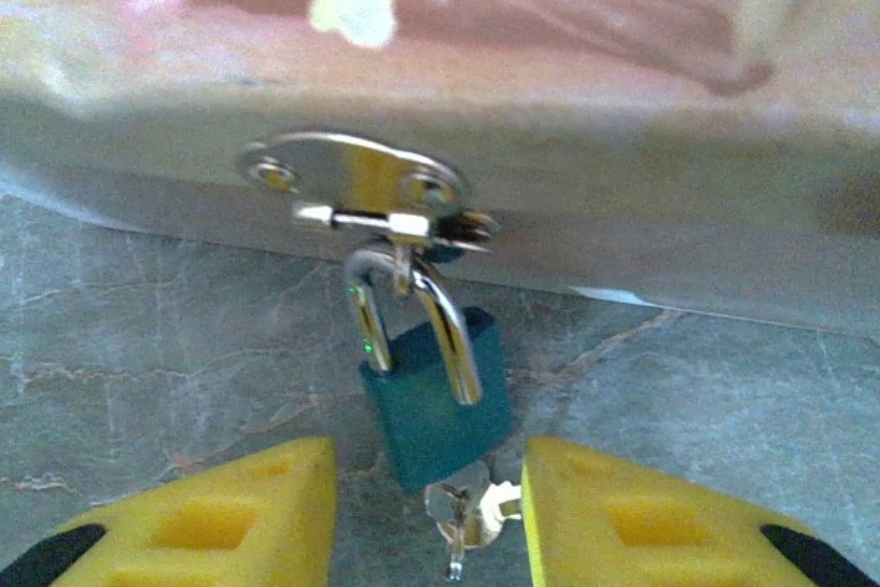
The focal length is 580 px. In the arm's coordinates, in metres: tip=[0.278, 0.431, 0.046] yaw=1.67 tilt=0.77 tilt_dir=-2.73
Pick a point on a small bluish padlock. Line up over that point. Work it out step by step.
Small bluish padlock: pixel (437, 384)
Going straight down, the gripper lands at: (436, 462)
Gap right in the image ~ 0.003 m
Gap up in the image ~ 0.013 m
Image right, in the arm's axes = (cos(yaw), sin(yaw)) = (cos(1.67), sin(1.67)) = (-0.099, 0.995)
Image up, in the arm's axes = (-sin(yaw), cos(yaw)) = (-0.995, -0.099)
Move = gap right * image right + gap up * image up = 0.003 * (-0.099, 0.995) + 0.013 * (-0.995, -0.099) = (-0.013, 0.002) m
New position = tip + move = (0.278, 0.431) + (-0.013, 0.002) = (0.265, 0.433) m
Distance to move = sqrt((-0.013)**2 + 0.002**2) = 0.013 m
Lined up already (within 0.02 m)? 0.013 < 0.02, so yes
